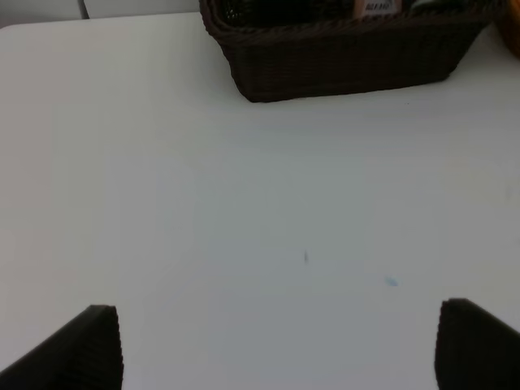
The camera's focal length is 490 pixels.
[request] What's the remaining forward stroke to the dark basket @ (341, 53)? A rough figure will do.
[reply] around 40 cm
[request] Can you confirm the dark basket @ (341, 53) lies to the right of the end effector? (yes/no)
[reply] yes
